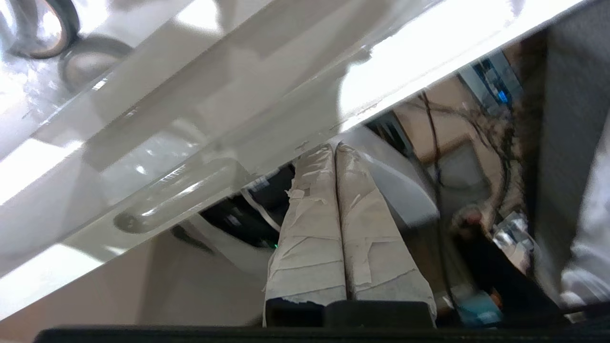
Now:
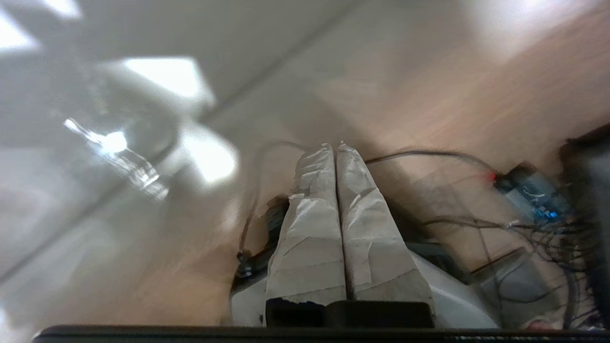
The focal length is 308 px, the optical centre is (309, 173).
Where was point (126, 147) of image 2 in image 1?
out of view
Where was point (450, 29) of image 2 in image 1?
out of view
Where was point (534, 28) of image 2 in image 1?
out of view
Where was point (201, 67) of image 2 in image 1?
out of view
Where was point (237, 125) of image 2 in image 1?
out of view
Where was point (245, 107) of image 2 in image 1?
out of view
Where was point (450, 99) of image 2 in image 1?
out of view
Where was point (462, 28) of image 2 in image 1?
out of view
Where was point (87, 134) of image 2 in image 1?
out of view
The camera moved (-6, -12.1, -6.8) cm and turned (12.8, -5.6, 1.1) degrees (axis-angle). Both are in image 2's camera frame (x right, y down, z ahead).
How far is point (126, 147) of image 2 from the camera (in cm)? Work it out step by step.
In image 1: out of view, so can't triangulate
Estimated depth ≈ 70.2 cm
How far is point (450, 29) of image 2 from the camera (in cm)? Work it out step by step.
In image 1: out of view, so can't triangulate
Estimated depth ≈ 61.9 cm
